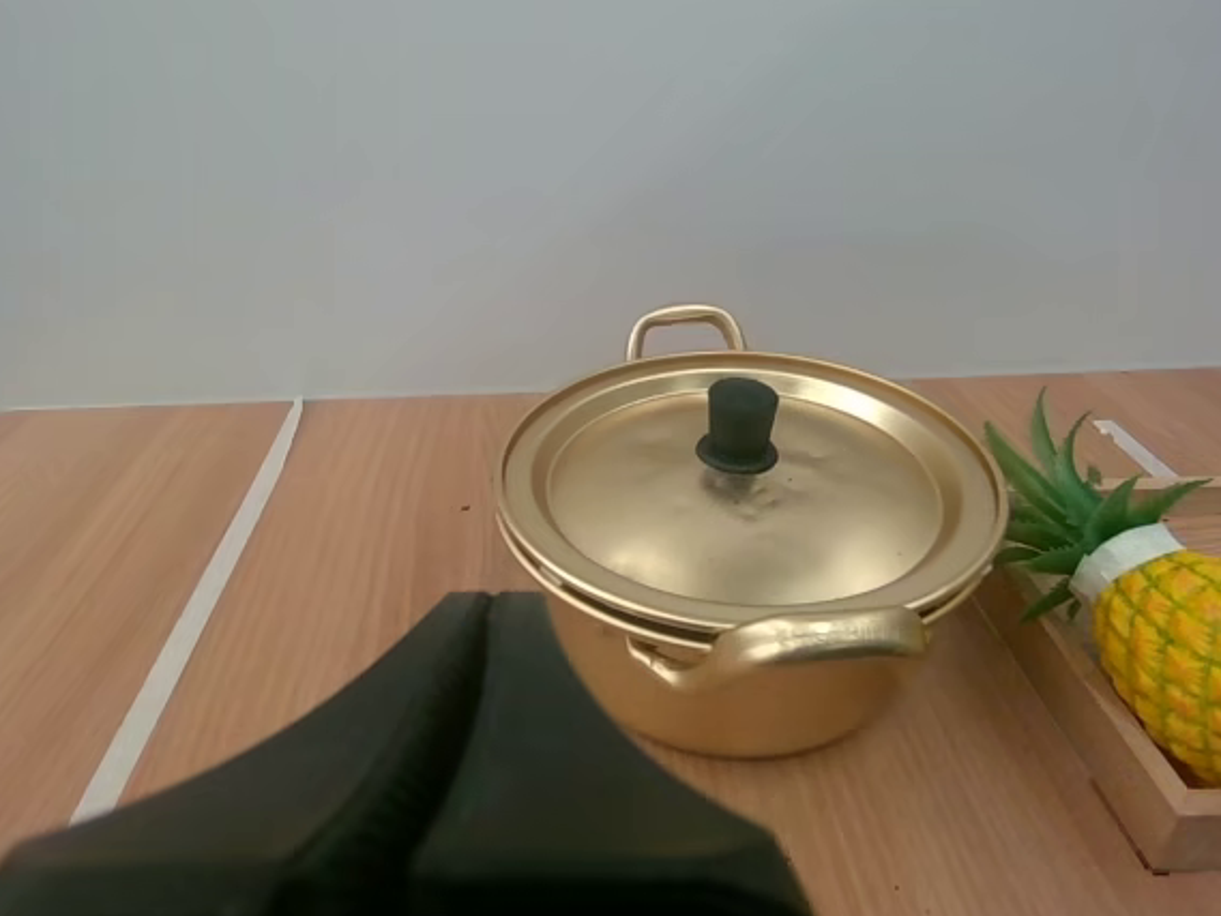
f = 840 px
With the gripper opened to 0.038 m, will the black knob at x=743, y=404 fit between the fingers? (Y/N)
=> Y.
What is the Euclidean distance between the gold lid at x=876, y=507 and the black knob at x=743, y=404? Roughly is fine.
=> 0.05 m.
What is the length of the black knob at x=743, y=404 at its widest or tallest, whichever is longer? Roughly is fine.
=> 0.03 m.
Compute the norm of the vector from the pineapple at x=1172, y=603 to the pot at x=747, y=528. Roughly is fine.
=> 0.12 m.
